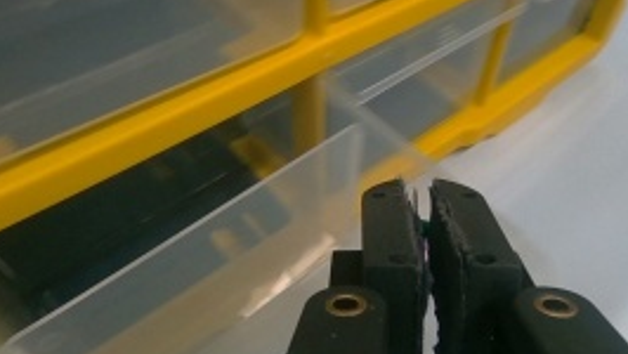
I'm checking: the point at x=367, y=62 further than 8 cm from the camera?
yes
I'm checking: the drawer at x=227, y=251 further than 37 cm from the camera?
no
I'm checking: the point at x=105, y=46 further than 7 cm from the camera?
yes
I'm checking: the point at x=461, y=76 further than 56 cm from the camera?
no
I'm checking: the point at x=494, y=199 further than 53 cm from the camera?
no
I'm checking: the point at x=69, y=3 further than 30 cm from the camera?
no
